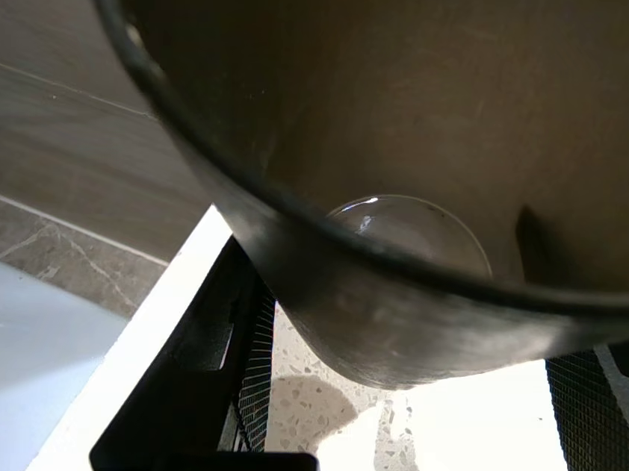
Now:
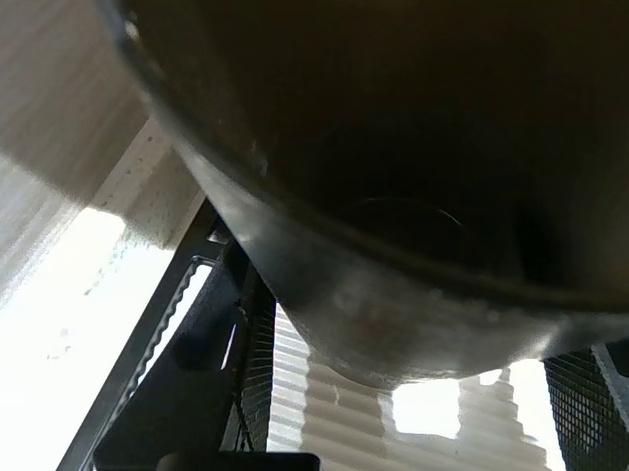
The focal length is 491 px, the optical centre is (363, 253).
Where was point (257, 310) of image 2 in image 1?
on the gripper
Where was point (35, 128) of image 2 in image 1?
out of view
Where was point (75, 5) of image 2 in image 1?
out of view
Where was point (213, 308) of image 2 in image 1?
on the gripper
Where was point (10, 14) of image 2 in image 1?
out of view
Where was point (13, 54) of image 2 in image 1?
out of view
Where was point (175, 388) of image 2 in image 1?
on the gripper
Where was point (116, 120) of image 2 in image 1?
out of view
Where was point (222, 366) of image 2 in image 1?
on the gripper
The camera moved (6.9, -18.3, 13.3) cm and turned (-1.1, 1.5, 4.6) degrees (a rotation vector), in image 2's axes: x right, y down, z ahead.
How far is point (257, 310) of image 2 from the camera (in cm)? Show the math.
Same point in image 1: it moves with the camera, so can't triangulate
Depth ≈ 9.2 cm
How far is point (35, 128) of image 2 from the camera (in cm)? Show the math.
Same point in image 1: out of view, so can't triangulate
Depth ≈ 15.8 cm
